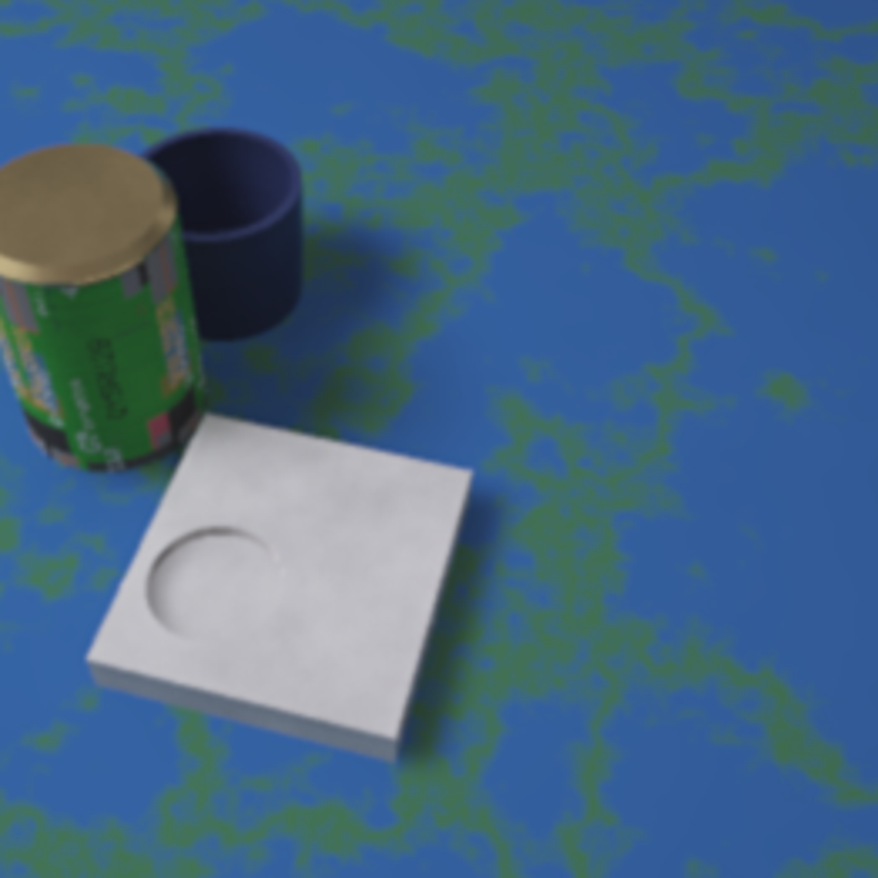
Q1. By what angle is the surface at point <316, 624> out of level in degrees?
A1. 0

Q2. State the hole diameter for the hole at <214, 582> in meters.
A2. 0.049

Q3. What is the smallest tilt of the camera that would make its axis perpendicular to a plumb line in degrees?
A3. 50

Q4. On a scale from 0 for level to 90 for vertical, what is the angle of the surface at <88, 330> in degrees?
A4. 90

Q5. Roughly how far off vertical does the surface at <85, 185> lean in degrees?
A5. 90

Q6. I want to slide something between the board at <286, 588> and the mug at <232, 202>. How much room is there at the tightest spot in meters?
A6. 0.056

